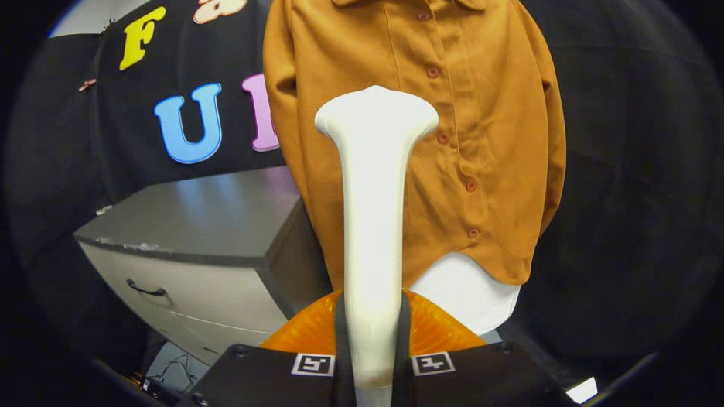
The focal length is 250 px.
Is distance camera to the grey drawer cabinet at x=198, y=244 smaller than 160 millimetres?
Answer:
nope
If I'm looking through this camera, how far away is the spot at pixel x=316, y=181, in mm? Answer in a sentence.
Answer:
In this image, the depth of the spot at pixel x=316, y=181 is roughly 313 millimetres.
How much distance separates the camera from the mustard-brown buttoned shirt at x=485, y=121, in mm? Answer in a sentence.
Answer:
The camera is separated from the mustard-brown buttoned shirt at x=485, y=121 by 294 millimetres.
How far away does the white garment steamer at x=372, y=206 sit from the point where this was shot, in mm? Answer in a sentence.
Answer:
The range from the camera to the white garment steamer at x=372, y=206 is 129 millimetres.
Give me the depth of the spot at pixel x=422, y=241. Report lengths in mm. Answer in a sentence.
Answer:
The distance from the camera to the spot at pixel x=422, y=241 is 346 millimetres.
Let me know the depth of the spot at pixel x=331, y=237. Report lengths in mm. Answer in a sentence.
Answer:
The spot at pixel x=331, y=237 appears at a camera distance of 340 millimetres.
